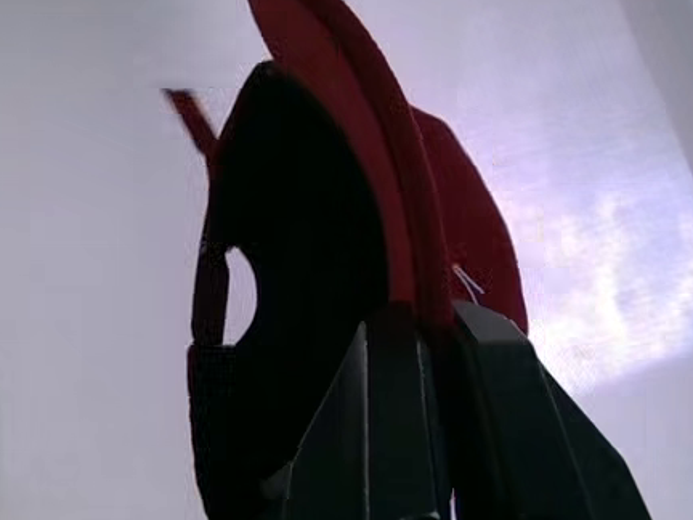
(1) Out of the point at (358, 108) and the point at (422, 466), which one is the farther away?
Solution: point at (358, 108)
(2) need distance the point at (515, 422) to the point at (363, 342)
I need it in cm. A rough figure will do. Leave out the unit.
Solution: 2
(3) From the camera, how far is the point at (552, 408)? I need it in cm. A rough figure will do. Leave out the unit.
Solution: 7
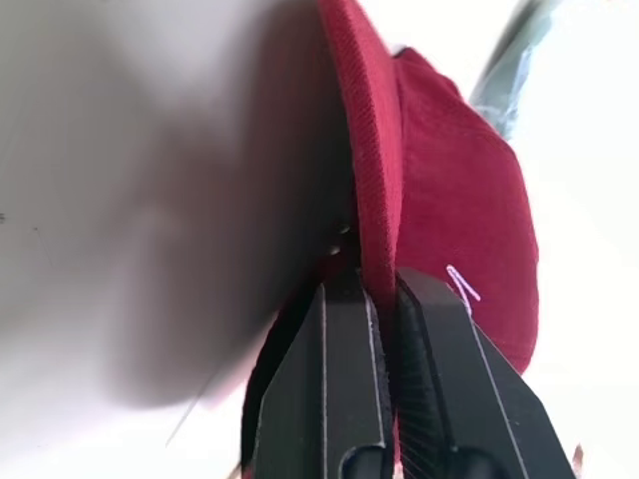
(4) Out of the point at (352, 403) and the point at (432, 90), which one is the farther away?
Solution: point at (432, 90)
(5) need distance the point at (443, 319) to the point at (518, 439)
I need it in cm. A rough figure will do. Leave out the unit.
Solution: 2
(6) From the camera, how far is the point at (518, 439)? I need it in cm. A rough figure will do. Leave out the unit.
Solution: 6
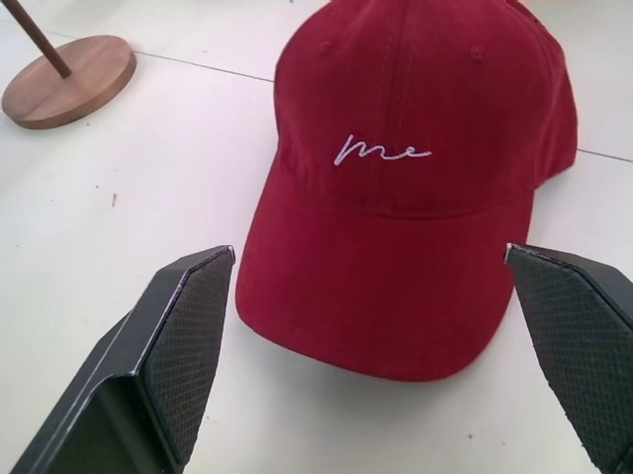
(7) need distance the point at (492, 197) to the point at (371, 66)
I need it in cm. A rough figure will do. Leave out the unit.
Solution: 8
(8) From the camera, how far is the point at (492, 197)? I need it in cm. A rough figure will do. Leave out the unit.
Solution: 17
